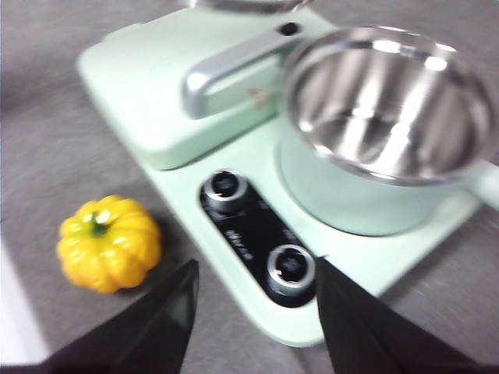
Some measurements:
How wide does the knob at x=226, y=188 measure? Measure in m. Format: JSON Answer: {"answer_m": 0.034}
